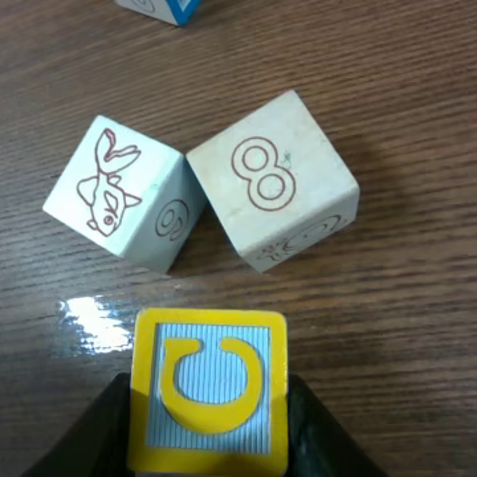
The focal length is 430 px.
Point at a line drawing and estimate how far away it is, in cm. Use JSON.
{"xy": [109, 200], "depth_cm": 10.8}
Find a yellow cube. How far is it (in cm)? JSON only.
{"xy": [208, 370], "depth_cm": 8.1}
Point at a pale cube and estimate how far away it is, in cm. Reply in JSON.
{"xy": [280, 184], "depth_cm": 9.6}
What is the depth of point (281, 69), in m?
0.136
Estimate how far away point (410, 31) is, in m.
0.127
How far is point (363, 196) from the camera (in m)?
0.120
